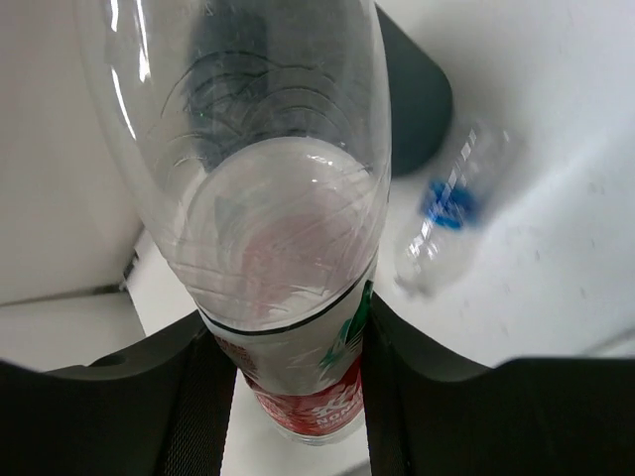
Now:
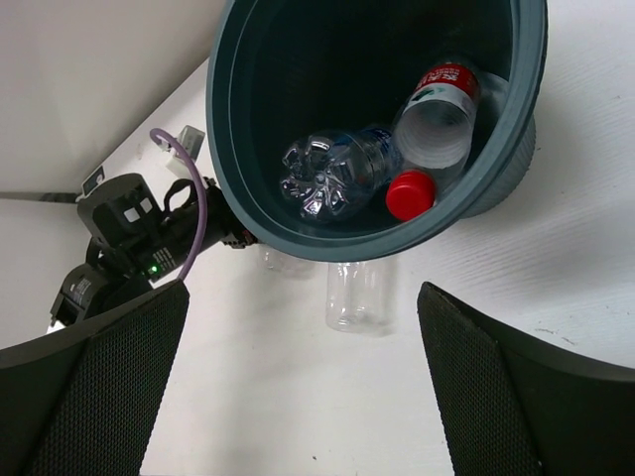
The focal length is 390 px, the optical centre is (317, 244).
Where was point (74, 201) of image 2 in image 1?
[119, 289]
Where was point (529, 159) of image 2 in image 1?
[449, 99]
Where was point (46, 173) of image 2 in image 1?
[92, 267]
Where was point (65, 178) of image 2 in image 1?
[109, 270]
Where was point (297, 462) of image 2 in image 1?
[357, 448]
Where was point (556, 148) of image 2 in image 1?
[468, 85]
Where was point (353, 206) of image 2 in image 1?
moved
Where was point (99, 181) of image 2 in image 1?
[135, 263]
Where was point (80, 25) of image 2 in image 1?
[98, 129]
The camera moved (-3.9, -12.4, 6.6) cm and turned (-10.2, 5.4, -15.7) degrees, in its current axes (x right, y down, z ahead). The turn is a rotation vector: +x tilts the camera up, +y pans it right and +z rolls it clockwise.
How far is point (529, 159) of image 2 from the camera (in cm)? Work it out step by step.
Match in image 1: (449, 99)
Lens distortion: small
Without the rotation = (449, 99) rotated by (10.2, -5.4, 15.7) degrees = (463, 60)
Shift in y = 60 − 159 = -99 px
Pixels from centre = 60 − 244 = -184 px
Depth = (focal length × move down − pixels from centre × move ahead) ÷ shift = (390 × (-12.4) − (-184) × 6.6) ÷ (-99) = (-4836 − (-1214.4)) ÷ (-99) = -3621.6 ÷ (-99) = 36.6 cm
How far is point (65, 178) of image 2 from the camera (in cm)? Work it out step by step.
Match in image 1: (109, 270)
Lens distortion: small
Without the rotation = (109, 270) rotated by (10.2, -5.4, 15.7) degrees = (66, 133)
Shift in y = 133 − 178 = -45 px
Pixels from centre = 133 − 244 = -111 px
Depth = (focal length × move down − pixels from centre × move ahead) ÷ shift = (390 × (-12.4) − (-111) × 6.6) ÷ (-45) = (-4836 − (-732.6)) ÷ (-45) = -4103.4 ÷ (-45) = 91.2 cm
